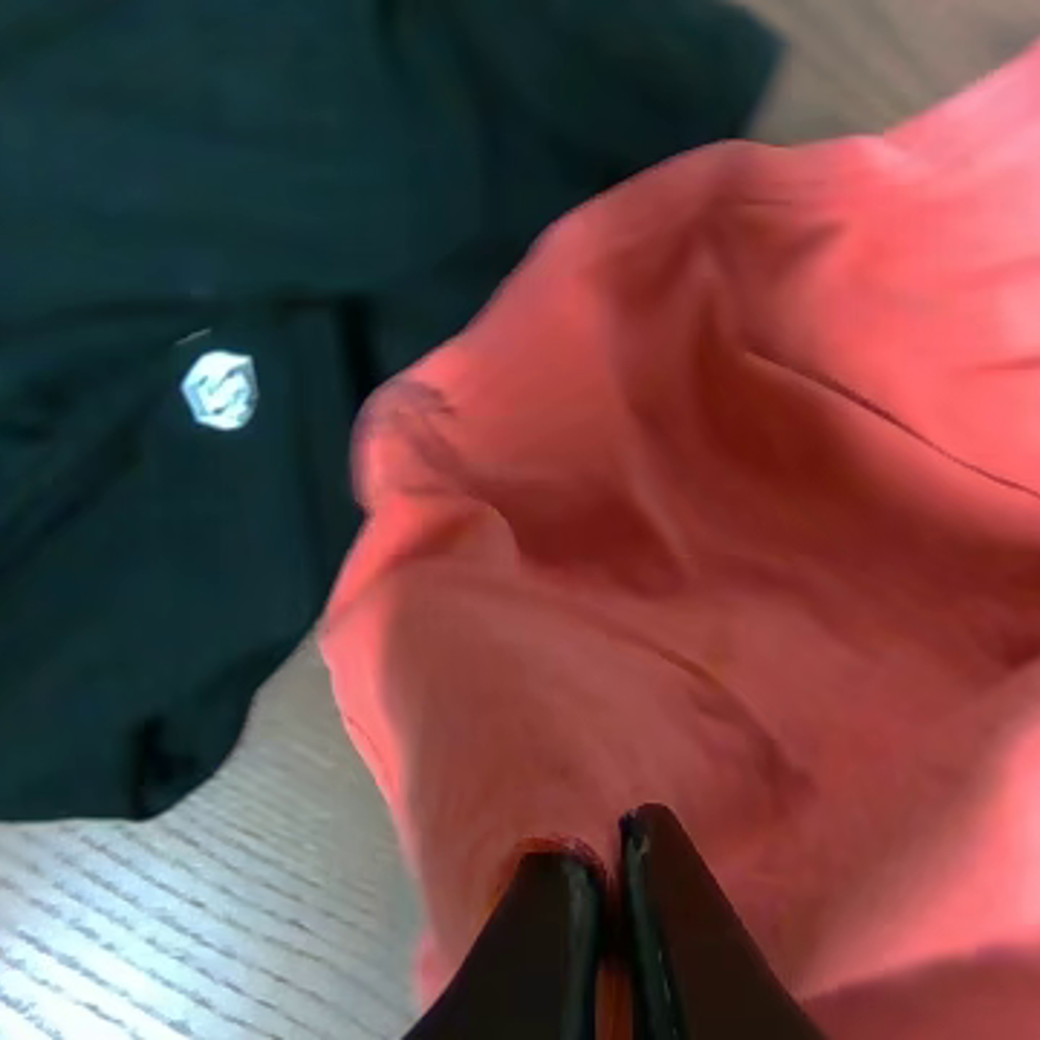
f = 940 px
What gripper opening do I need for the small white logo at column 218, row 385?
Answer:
1.8 cm
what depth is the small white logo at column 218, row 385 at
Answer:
23.3 cm
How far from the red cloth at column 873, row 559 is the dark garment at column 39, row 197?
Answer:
25.8 cm
